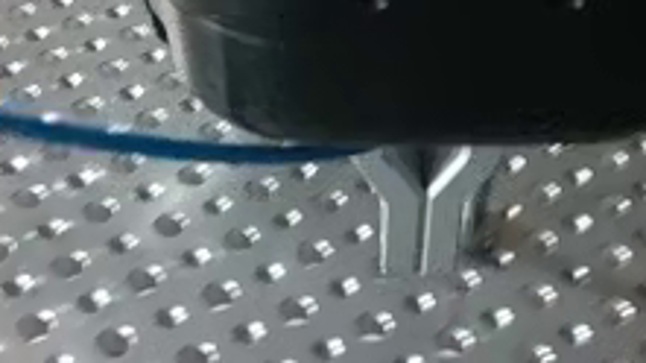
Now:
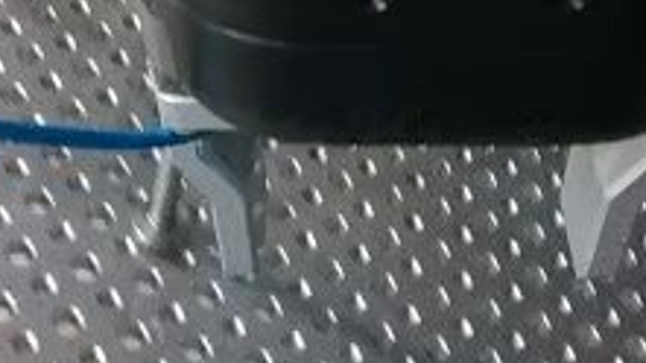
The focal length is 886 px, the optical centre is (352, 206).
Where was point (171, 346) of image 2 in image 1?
[498, 362]
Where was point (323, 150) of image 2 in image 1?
out of view
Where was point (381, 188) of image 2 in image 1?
out of view
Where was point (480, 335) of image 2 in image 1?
out of view
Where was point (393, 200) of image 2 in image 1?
out of view
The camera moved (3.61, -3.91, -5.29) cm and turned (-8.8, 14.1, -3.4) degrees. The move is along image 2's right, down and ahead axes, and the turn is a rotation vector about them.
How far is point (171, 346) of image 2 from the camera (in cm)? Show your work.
Same point in image 1: (498, 362)
Lens distortion: small
With the camera's turn undone = (498, 362) rotated by (8.8, -14.1, 3.4) degrees = (272, 225)
Parallax in y = 225 − 346 = -121 px
Pixels from centre = 225 − 206 = 19 px
Depth = (focal length × move down − pixels from centre × move ahead) / parallax = (886 × (-3.91) − 19 × (-5.29)) / (-121) = (-3464.26 − (-100.51)) / (-121) = -3363.75 / (-121) = 27.8 cm
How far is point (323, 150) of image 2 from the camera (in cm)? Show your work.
Same point in image 1: out of view, so can't triangulate
Depth by eye ≈ 33.9 cm
